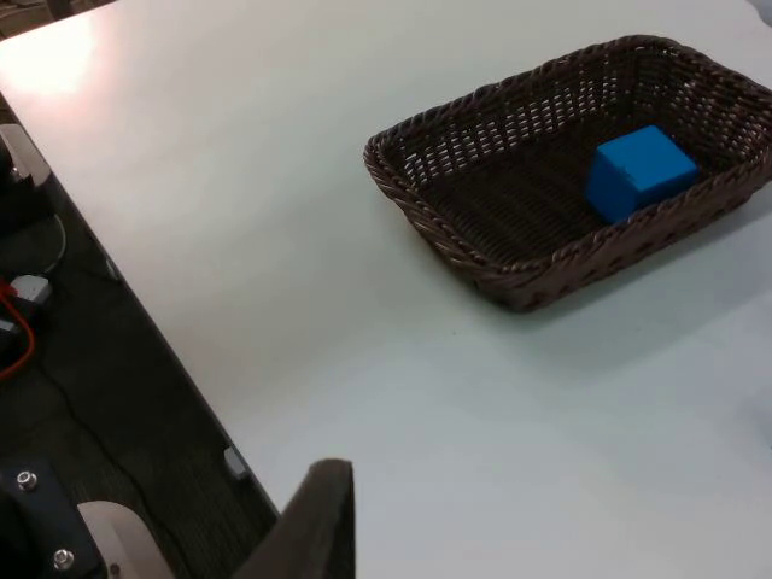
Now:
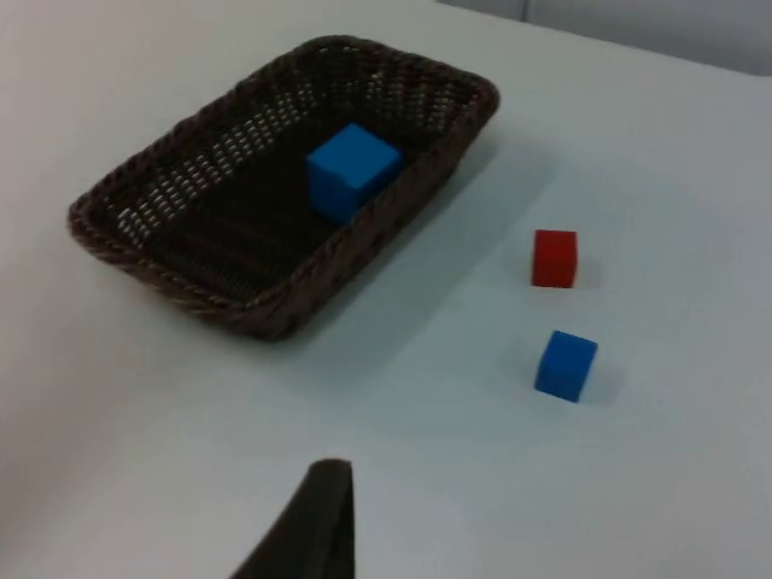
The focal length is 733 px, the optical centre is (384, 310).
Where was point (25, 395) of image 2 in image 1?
[287, 290]
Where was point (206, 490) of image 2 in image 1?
[416, 423]
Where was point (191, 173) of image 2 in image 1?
[479, 136]
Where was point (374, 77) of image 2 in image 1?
[686, 86]
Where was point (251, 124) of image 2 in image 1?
[547, 104]
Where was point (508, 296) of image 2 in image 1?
[767, 342]
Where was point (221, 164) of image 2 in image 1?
[508, 135]
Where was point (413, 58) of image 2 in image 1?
[734, 76]
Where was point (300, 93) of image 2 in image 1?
[604, 85]
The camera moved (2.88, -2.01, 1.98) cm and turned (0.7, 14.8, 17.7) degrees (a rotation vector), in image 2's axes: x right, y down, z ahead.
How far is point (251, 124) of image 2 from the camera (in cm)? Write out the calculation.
Same point in image 1: (547, 104)
Lens distortion: small
With the camera's turn undone = (547, 104) rotated by (-0.7, -14.8, -17.7) degrees = (290, 106)
Disparity in x = 290 - 251 = 39 px
Pixels from centre = 290 - 384 = -94 px
Depth = (focal length * move right - pixels from centre * move ahead) / disparity = (733 * 2.88 - (-94) * 1.98) / 39 = (2111.04 - (-186.12)) / 39 = 2297.16 / 39 = 58.9 cm
